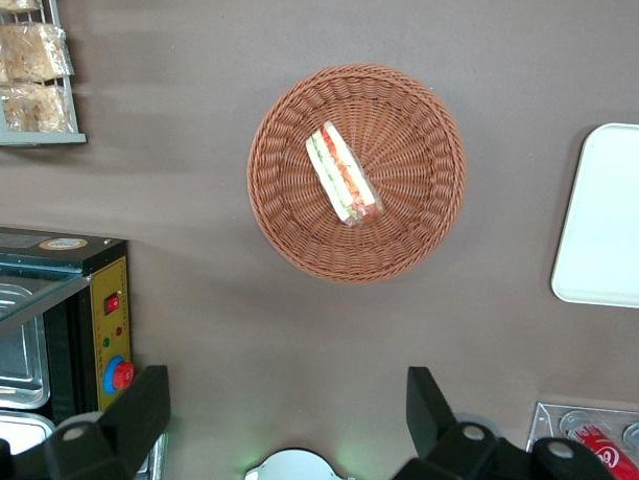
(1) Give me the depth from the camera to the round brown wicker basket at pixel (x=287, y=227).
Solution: I'd estimate 601 mm.
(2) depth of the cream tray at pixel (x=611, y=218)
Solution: Roughly 593 mm from the viewpoint.
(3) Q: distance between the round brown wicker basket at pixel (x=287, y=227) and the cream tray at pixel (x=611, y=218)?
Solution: About 479 mm apart.
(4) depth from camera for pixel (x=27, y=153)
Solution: The camera is 624 mm from pixel (x=27, y=153).
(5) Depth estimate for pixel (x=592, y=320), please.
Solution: Somewhere near 635 mm.
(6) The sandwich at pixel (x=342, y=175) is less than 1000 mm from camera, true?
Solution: yes
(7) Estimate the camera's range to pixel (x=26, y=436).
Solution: 598 mm, roughly.
